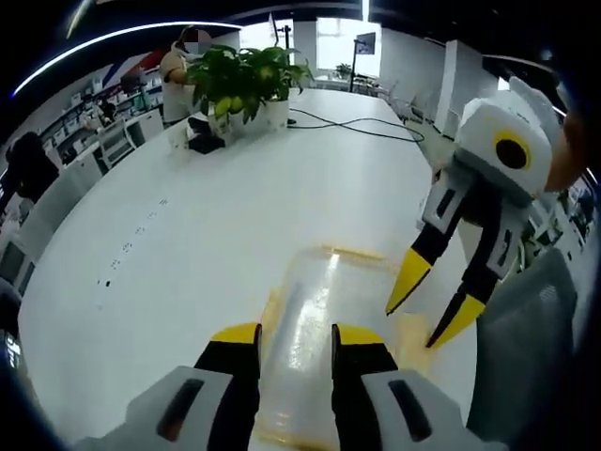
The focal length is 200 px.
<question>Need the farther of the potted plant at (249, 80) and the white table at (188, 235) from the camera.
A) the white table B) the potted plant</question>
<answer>B</answer>
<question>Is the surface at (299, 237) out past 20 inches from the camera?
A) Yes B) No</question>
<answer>B</answer>
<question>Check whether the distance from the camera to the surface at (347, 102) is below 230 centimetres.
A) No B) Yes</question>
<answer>B</answer>
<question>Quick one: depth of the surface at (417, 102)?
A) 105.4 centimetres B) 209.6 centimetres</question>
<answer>B</answer>
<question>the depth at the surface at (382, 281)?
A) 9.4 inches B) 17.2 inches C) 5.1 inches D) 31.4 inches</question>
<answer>A</answer>
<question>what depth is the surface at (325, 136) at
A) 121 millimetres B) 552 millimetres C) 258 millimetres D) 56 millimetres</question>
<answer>B</answer>
